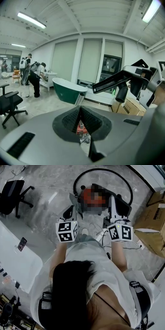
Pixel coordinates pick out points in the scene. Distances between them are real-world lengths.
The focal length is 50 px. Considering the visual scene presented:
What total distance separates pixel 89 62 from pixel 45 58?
2638 millimetres

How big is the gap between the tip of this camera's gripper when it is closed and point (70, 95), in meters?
1.369

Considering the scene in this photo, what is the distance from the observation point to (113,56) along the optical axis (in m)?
1.552

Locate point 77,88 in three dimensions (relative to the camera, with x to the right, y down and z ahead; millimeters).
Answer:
(-194, 219, 1764)

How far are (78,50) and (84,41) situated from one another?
1.961 feet

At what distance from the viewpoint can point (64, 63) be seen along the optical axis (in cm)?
211.6

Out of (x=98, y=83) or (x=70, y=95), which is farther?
(x=70, y=95)

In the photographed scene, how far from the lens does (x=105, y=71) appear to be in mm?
1788

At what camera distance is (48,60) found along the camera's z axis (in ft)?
7.371

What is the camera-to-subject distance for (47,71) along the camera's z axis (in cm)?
224.9

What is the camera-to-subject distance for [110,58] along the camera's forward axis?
5.377 feet

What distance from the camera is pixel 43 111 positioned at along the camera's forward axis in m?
0.855

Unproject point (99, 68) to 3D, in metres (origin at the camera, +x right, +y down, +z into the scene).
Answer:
(0.604, -0.499, 1.618)

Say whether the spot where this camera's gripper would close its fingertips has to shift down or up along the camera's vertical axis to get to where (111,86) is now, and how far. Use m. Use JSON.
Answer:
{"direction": "up", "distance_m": 0.034}

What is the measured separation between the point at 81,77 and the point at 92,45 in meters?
1.395

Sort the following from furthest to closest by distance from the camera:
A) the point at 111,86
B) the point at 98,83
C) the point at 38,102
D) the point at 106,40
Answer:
the point at 106,40, the point at 38,102, the point at 98,83, the point at 111,86

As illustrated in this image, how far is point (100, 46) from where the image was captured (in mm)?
1599

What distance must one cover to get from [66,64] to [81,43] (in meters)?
1.135

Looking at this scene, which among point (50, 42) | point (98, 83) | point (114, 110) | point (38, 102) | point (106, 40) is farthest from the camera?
point (50, 42)

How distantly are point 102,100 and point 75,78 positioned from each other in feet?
4.289

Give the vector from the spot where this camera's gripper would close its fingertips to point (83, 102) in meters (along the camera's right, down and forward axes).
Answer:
(0.042, 0.676, 1.544)

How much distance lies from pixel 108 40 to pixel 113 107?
2493mm

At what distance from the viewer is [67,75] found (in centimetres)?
215.5

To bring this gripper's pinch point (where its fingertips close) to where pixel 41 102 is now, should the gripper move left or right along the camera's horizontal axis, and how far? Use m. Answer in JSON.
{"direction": "left", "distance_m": 1.190}

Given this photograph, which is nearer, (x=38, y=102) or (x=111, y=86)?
(x=111, y=86)

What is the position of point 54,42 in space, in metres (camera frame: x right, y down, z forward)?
(-1.543, -2.266, 2.007)

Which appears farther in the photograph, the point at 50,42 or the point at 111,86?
the point at 50,42
